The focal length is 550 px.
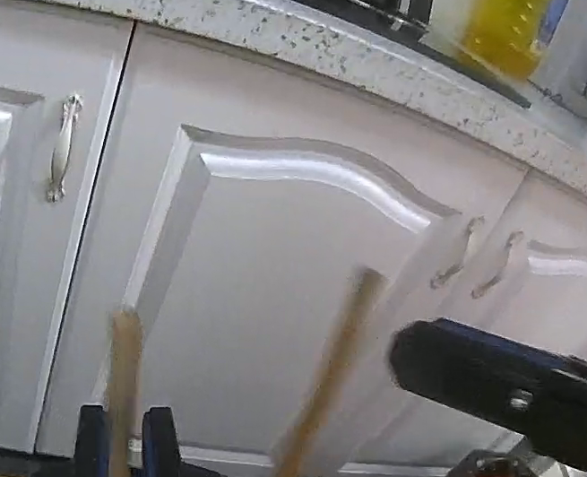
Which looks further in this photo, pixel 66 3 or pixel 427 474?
pixel 427 474

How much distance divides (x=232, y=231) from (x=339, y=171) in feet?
0.408

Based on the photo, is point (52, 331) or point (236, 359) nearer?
point (52, 331)

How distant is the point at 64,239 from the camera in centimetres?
52.0

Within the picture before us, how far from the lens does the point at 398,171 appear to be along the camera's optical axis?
1.831 ft

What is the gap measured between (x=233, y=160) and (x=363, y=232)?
169 millimetres

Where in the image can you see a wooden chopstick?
(124, 391)

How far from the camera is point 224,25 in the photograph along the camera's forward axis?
409 mm

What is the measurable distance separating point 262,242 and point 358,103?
6.93 inches

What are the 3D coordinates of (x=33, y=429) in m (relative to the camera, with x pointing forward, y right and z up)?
(0.700, -0.368, -0.278)

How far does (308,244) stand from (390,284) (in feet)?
0.414

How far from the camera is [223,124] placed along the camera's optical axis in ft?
1.597

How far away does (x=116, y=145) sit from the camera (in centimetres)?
47.5

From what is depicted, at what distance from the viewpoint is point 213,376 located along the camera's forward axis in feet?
2.266

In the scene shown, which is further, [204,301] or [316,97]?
[204,301]

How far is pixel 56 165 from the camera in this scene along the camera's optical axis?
45.3 centimetres

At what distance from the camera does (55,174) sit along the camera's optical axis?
0.458m

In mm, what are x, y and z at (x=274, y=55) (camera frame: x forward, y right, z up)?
(434, -9, 148)
